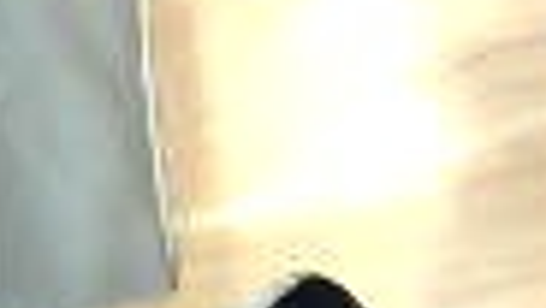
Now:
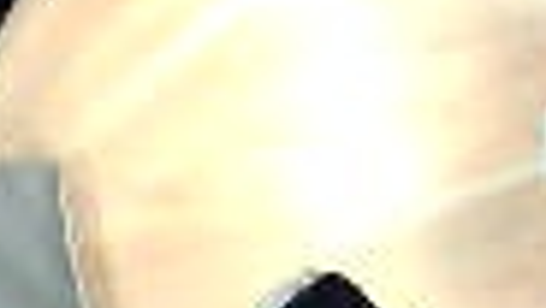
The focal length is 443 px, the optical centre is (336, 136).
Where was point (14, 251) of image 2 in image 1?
[81, 3]
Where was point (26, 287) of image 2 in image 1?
[87, 43]
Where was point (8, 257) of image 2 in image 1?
[73, 7]
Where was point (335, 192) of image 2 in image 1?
out of view
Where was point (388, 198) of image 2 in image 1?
out of view
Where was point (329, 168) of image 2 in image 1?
out of view
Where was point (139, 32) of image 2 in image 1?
out of view
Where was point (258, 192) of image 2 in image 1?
out of view
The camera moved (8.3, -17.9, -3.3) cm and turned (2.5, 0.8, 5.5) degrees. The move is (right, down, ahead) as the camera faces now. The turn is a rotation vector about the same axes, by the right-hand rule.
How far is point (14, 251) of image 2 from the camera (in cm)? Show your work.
In image 1: (81, 3)
Lens distortion: too large to triangulate
Estimated depth ≈ 34.9 cm
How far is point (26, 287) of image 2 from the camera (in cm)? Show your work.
In image 1: (87, 43)
Lens distortion: too large to triangulate
Estimated depth ≈ 34.5 cm
